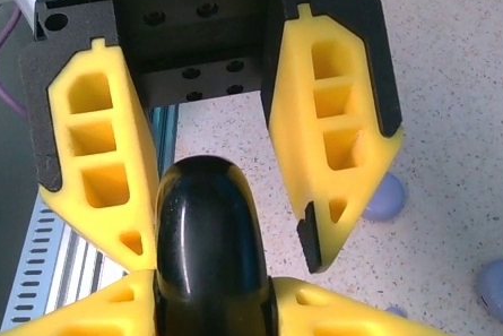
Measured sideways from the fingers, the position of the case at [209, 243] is 0.2 cm left.
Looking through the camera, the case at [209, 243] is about 7.6 cm away.
